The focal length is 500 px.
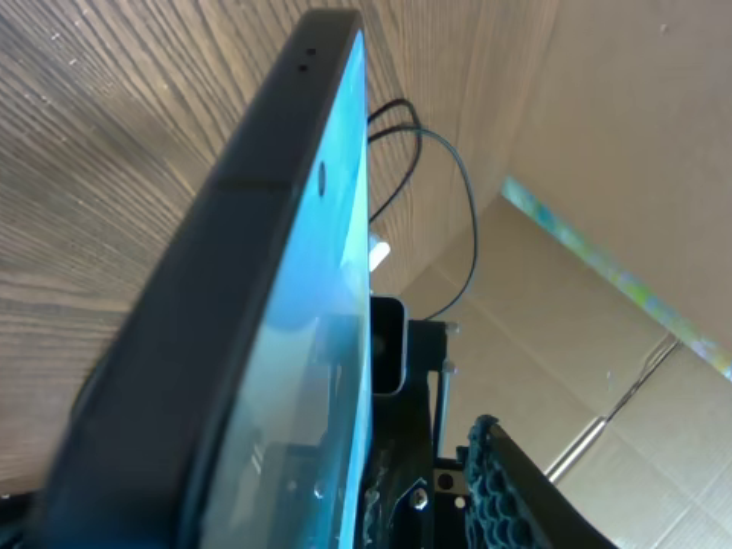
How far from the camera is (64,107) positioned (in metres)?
0.222

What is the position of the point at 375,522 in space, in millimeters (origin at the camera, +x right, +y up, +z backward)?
(3, -81, -162)

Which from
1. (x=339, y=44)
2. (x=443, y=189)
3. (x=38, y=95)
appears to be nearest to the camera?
(x=339, y=44)

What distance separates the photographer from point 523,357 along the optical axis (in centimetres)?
96.3

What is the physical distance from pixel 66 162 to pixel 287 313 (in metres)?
0.233

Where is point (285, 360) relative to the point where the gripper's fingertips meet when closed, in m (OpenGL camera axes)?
(-0.009, 0.023, 0.032)

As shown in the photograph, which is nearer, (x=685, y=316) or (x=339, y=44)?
(x=339, y=44)

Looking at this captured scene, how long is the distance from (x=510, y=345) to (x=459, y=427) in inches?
7.37

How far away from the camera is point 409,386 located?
208 mm

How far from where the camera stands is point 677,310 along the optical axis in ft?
2.932

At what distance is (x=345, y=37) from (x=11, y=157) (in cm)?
19.9

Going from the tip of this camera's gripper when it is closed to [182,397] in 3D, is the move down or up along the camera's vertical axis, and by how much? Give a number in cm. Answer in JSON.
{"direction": "up", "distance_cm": 2.2}

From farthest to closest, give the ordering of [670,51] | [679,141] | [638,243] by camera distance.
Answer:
[638,243] > [679,141] > [670,51]

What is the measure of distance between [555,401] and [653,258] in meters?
0.314

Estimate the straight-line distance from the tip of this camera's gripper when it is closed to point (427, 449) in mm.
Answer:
100

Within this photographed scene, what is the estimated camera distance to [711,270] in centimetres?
74.4

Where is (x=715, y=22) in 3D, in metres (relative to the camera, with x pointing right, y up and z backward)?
(0.332, 0.240, -0.466)

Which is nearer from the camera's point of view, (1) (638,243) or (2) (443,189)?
(2) (443,189)

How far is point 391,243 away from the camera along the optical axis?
729 mm

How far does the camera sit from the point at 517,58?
58.7cm

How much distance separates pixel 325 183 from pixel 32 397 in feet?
1.217

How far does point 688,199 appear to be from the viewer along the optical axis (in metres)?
0.666

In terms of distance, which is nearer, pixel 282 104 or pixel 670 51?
pixel 282 104

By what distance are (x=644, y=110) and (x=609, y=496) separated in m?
0.672

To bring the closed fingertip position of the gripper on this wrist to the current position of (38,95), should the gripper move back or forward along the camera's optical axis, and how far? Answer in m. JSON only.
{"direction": "forward", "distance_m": 0.115}

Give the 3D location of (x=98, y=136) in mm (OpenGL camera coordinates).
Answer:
(-133, 69, -245)

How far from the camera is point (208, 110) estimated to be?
28.7 cm
